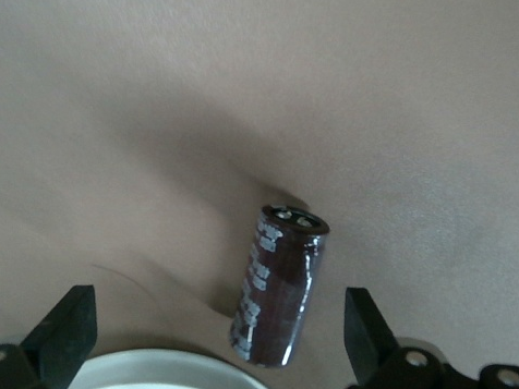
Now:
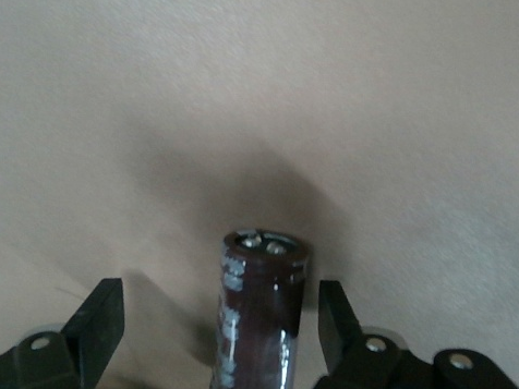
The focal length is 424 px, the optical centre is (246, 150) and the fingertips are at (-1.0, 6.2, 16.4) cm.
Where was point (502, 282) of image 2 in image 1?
[460, 232]
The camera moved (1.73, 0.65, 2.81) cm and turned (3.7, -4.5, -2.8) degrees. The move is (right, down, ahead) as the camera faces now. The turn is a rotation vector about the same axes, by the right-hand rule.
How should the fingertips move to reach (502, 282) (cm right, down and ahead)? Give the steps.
Same point in image 1: (460, 232)
Lens distortion: small
Without the rotation = (460, 232) rotated by (-3.7, 4.5, 2.8) degrees = (502, 277)
Disparity in y = 277 − 282 = -5 px, too small to triangulate
Depth by eye ≈ 15.3 cm
Right of the camera = (x − centre x) × depth / focal length = (502 − 246) × 15.3 / 424 = 9.2 cm
Down from the camera = (y − centre y) × depth / focal length = (282 − 150) × 15.3 / 424 = 4.8 cm
Offset = (right, down, depth) − fingertips = (9.2, 4.8, 15.3) − (-1.0, 6.2, 16.4) = (10.2, -1.4, -1.1) cm
If I closed now, would that point be between the fingertips? no
